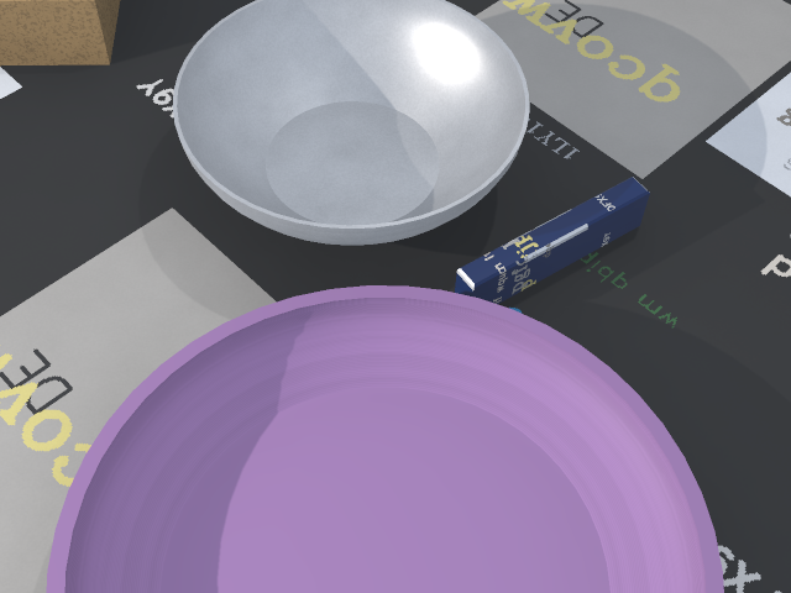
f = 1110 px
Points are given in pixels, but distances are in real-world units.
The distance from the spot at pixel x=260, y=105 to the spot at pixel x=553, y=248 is 12.4 cm.
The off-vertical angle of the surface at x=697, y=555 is 21 degrees.
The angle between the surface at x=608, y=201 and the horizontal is 0 degrees.
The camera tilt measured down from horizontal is 53 degrees.
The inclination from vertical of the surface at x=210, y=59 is 22 degrees.
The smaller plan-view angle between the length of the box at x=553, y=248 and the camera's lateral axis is 34 degrees.
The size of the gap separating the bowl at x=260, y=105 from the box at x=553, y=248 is 1.5 cm.
